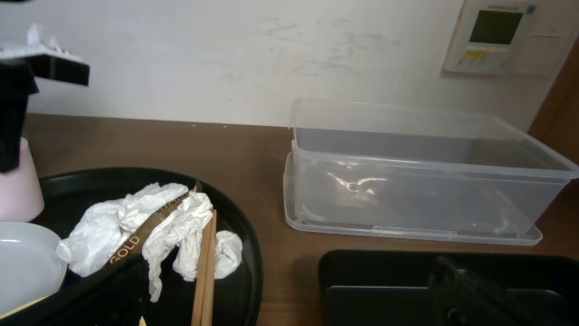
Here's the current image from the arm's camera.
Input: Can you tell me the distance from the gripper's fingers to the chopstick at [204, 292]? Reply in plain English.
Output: Distance is 187 millimeters.
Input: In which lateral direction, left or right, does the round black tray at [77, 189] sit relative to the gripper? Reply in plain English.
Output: For the round black tray at [77, 189], it's left.
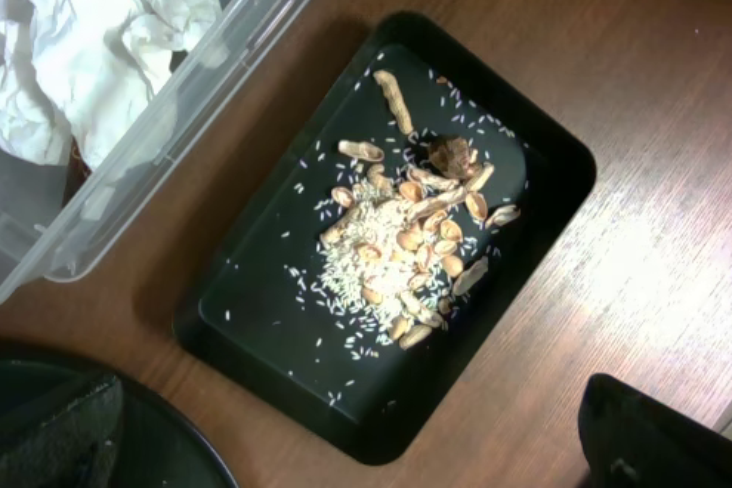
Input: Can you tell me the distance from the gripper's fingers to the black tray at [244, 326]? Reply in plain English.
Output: Distance is 276 millimeters.
